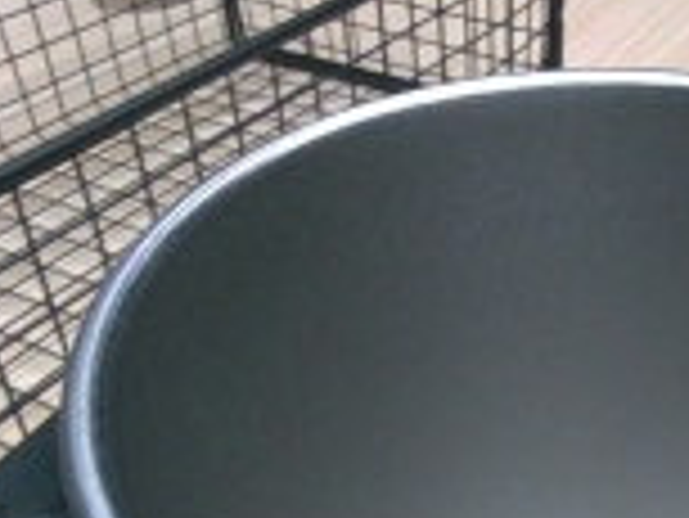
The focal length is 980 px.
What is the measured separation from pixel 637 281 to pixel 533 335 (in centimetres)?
1.2

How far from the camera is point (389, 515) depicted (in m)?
0.10

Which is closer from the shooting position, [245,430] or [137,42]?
[245,430]

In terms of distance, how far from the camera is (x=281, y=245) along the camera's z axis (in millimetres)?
87

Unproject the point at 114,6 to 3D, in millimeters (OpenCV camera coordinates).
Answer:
(-100, -113, 481)

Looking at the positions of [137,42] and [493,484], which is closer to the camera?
[493,484]

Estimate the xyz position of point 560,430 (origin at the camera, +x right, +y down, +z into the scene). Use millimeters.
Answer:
(24, 19, 107)

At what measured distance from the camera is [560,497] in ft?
0.36

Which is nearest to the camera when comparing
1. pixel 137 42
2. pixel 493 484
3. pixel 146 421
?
pixel 146 421

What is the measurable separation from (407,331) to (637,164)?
28 mm

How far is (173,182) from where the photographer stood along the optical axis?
33.2 centimetres

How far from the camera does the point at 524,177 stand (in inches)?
3.80

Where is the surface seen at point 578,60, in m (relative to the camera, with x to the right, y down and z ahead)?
(0.095, -0.080, 0.391)

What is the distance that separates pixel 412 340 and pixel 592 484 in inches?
1.18

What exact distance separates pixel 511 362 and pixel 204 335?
1.41 inches

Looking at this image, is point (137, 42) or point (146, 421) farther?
point (137, 42)

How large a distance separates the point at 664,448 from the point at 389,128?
4.7cm

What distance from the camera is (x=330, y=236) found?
0.298ft

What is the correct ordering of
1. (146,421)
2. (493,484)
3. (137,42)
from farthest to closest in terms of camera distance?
1. (137,42)
2. (493,484)
3. (146,421)

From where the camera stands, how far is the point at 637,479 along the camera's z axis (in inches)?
4.22

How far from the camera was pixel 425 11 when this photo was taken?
0.45 meters

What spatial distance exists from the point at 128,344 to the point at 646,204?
0.173ft

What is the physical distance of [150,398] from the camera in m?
0.07
